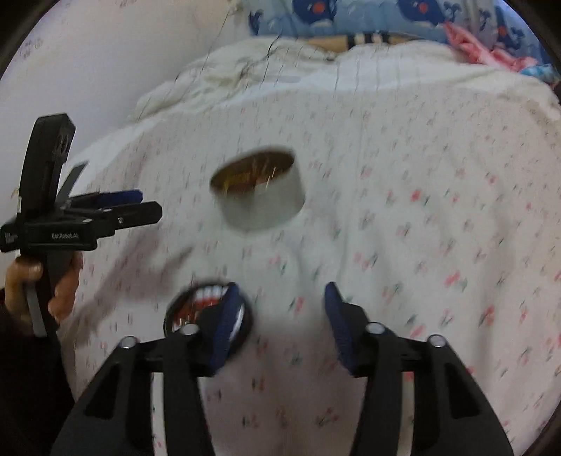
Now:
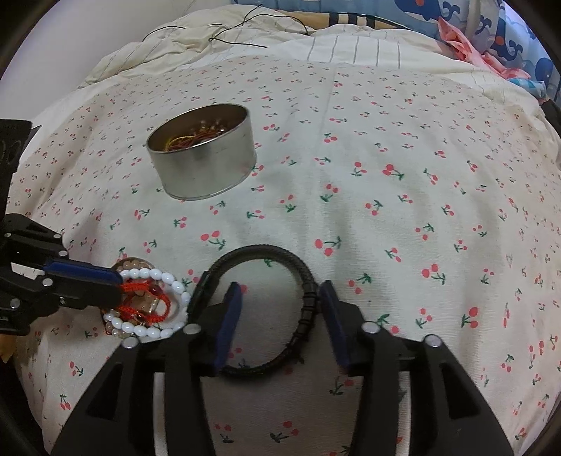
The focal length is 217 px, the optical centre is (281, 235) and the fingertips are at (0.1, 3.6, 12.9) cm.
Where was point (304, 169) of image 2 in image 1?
[346, 202]
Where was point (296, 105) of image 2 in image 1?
[333, 140]
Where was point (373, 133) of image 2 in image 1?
[402, 160]
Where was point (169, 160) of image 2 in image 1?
[234, 201]
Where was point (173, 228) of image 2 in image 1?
[241, 257]
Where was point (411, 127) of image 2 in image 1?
[435, 149]
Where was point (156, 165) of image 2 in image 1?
[221, 205]
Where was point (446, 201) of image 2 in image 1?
[467, 217]
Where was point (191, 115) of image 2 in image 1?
[245, 161]
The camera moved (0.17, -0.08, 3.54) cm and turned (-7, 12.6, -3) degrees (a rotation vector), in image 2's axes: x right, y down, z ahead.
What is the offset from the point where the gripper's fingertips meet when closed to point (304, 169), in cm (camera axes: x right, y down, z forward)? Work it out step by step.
Same point in image 1: (346, 202)
Lens distortion: too large to triangulate
Depth ≈ 16.2 cm
Right of the camera ≈ 1.8 cm
Down from the camera ≈ -5.1 cm
From the fingertips = (right, down, depth) - fingertips = (1.8, -5.1, 16.2) - (0.1, 3.6, 12.9) = (1.7, -8.7, 3.3) cm
If I closed now, would that point be between the fingertips? no
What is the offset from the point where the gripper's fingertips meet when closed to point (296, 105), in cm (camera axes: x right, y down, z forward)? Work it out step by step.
Same point in image 1: (333, 140)
Lens distortion: too large to triangulate
Depth ≈ 23.7 cm
Right of the camera ≈ 1.9 cm
Down from the camera ≈ -16.5 cm
From the fingertips = (right, down, depth) - fingertips = (1.9, -16.5, 23.7) - (0.1, 3.6, 12.9) = (1.8, -20.1, 10.8) cm
If I closed now, would that point be between the fingertips? no
